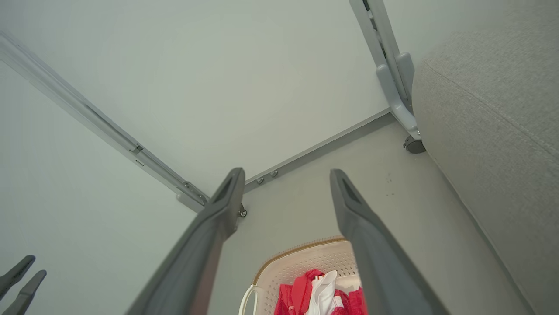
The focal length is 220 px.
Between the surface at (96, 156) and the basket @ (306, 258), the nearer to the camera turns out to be the basket @ (306, 258).
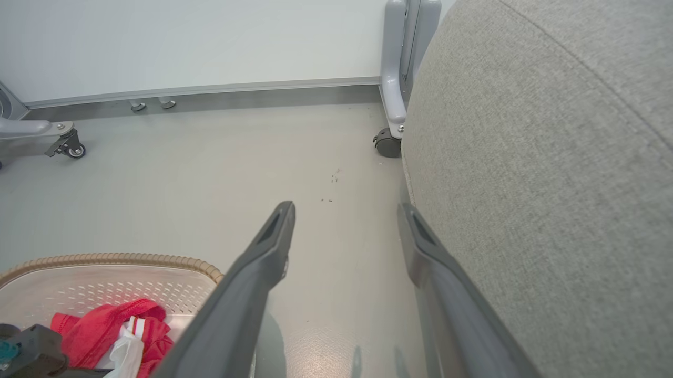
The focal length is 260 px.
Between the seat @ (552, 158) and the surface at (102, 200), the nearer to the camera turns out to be the seat @ (552, 158).
